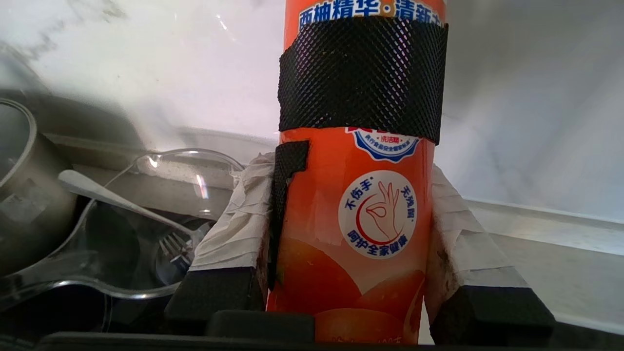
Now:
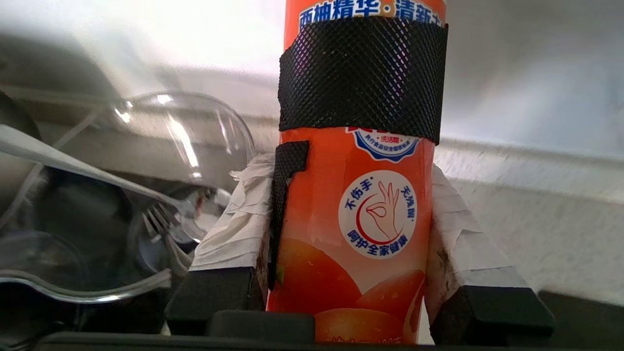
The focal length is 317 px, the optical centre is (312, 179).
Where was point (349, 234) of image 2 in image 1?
moved
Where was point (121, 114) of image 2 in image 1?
[152, 162]
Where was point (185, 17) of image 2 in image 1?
[208, 97]
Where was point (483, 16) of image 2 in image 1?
hidden
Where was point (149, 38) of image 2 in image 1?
[178, 108]
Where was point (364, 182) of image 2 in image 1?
moved
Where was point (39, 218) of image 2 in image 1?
[89, 240]
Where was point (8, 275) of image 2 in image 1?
[73, 279]
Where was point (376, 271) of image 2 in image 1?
moved
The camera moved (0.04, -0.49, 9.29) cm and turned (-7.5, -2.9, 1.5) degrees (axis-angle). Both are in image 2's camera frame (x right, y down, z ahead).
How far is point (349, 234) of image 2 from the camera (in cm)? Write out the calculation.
In image 1: it moved, so can't triangulate
Depth by eye: about 9.5 cm
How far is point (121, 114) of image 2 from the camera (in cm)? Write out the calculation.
In image 1: (152, 162)
Lens distortion: small
Corrected for the turn = (152, 162) rotated by (7.5, 2.9, -1.5) degrees = (169, 125)
Disparity in x = 169 - 121 = 48 px
Pixels from centre = 169 - 312 = -143 px
Depth = (focal length * move right - pixels from centre * move ahead) / disparity = (317 * 0.04 - (-143) * 9.29) / 48 = (12.68 - (-1328.47)) / 48 = 1341.15 / 48 = 27.9 cm
